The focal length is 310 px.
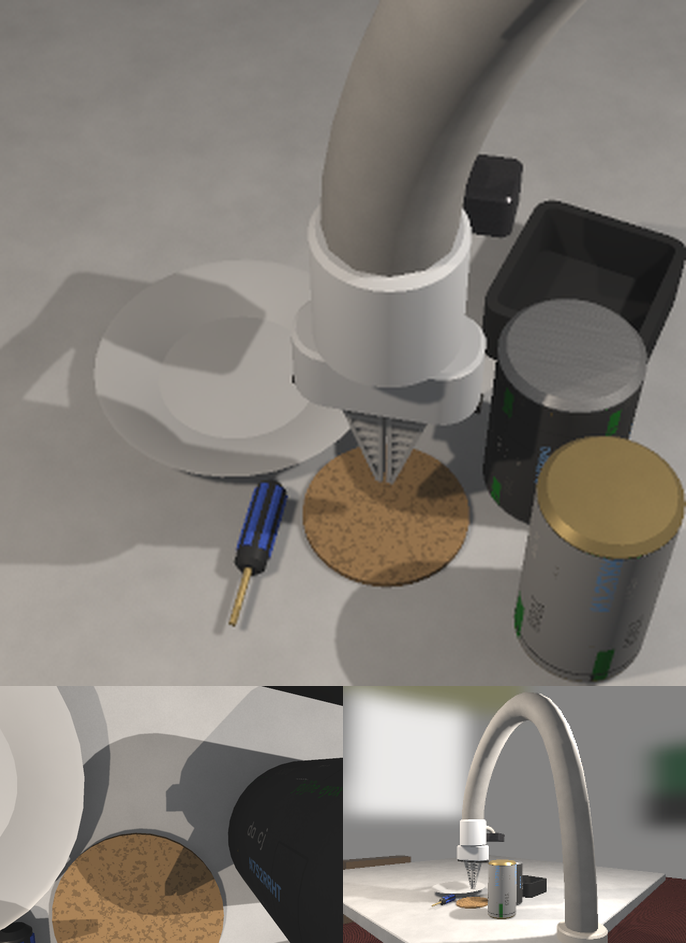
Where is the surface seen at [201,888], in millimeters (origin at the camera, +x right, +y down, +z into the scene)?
(16, 38, 160)

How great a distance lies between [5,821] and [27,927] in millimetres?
55

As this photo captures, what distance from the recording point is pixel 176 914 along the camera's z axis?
16.1 cm

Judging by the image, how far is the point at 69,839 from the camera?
14.1 centimetres

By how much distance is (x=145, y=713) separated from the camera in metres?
0.15

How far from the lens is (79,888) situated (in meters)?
0.16

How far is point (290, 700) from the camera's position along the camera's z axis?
15.2cm

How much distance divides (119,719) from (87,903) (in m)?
0.10

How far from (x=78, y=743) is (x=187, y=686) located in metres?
0.06

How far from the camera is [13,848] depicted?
149mm

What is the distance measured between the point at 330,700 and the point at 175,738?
0.08 meters

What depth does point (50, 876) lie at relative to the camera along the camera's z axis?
0.469 feet

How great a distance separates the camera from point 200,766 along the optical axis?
0.508 feet

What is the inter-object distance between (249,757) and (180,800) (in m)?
0.04

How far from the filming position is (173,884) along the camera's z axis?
15.9 centimetres

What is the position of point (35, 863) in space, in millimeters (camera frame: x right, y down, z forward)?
(-65, 23, 145)

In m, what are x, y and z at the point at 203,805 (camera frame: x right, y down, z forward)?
(0.017, -0.005, 0.158)
